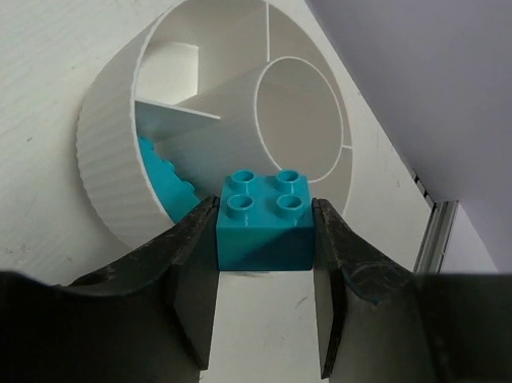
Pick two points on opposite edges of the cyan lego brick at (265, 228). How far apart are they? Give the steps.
Real span ≈ 3.6 cm
Edges: (265, 176), (265, 270)
Span in pixels = 270 - 176 = 94 px
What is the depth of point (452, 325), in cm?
3.4
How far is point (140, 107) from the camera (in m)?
0.16
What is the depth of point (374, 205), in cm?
43.9
